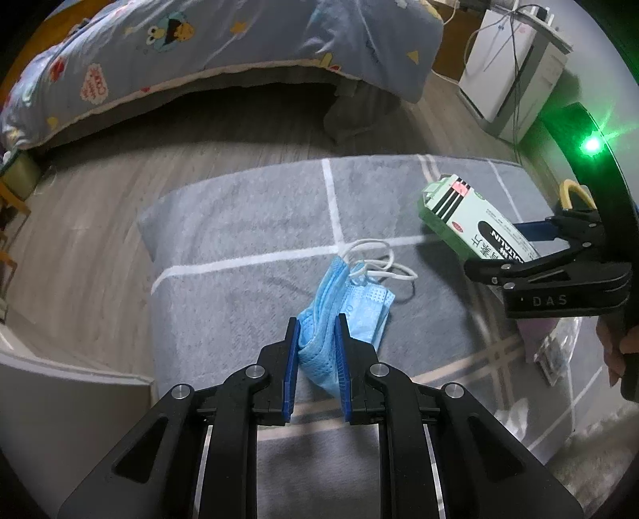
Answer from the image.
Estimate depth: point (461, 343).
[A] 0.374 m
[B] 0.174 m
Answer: [B] 0.174 m
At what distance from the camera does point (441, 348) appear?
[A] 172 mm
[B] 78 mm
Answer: [A] 172 mm
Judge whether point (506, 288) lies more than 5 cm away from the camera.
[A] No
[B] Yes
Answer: [B] Yes
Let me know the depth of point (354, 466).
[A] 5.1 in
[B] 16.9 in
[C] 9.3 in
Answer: [A] 5.1 in
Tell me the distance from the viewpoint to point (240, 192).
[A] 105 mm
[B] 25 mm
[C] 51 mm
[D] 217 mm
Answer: [D] 217 mm
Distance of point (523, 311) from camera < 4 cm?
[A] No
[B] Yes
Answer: [A] No
